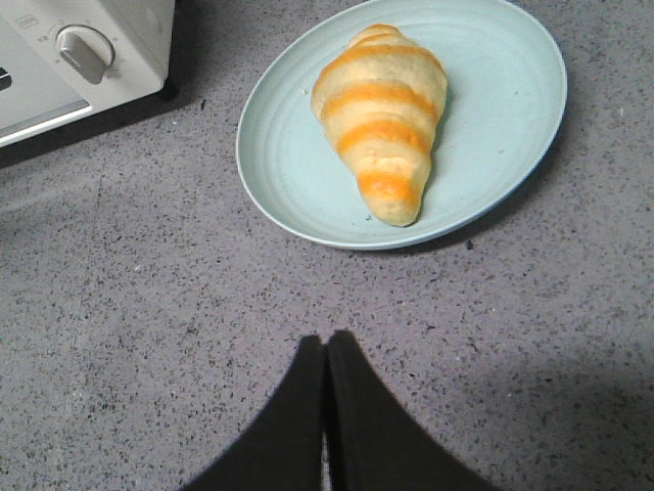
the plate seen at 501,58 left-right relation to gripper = right
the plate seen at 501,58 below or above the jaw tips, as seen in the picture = above
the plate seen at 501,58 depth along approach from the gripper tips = 24 cm
